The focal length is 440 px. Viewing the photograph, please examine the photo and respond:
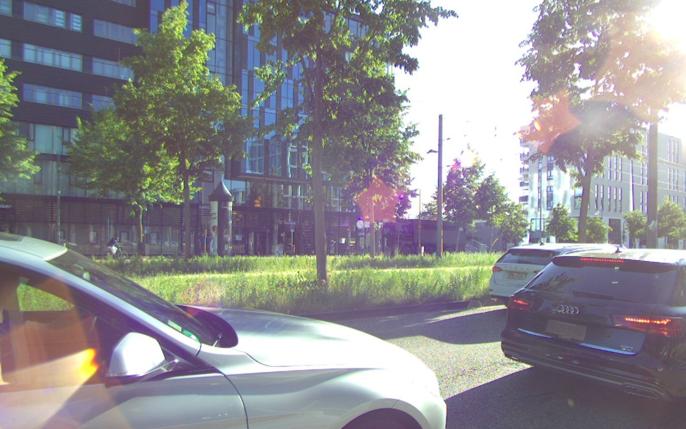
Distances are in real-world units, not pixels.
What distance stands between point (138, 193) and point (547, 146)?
21805 millimetres

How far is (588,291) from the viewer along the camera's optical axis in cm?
427

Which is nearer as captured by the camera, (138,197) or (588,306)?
(588,306)

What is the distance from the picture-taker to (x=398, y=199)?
3854 centimetres

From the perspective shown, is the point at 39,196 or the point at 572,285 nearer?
the point at 572,285

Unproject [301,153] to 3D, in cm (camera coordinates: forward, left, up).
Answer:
(923, 87, 122)

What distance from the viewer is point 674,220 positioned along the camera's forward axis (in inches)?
2744

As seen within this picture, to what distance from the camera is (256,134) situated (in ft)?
29.8

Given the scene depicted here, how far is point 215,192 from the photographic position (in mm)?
28725

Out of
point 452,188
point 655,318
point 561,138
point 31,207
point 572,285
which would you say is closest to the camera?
point 655,318

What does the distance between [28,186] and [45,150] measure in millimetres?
3190

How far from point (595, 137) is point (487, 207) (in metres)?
14.2

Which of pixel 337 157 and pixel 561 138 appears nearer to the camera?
pixel 561 138

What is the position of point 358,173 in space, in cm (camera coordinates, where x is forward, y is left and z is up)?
(2376, -75, 206)

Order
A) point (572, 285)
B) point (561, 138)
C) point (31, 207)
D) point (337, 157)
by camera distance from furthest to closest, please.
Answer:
point (31, 207)
point (337, 157)
point (561, 138)
point (572, 285)

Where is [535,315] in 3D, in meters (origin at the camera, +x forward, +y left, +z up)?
(4.50, -1.91, -0.97)

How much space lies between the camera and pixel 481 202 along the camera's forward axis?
28769 millimetres

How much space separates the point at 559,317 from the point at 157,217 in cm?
4223

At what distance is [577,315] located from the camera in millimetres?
4243

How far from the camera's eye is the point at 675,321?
3.85 metres

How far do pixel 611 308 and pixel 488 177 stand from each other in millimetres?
26513

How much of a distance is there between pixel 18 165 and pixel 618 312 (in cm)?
3243

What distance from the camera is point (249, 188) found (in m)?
57.4
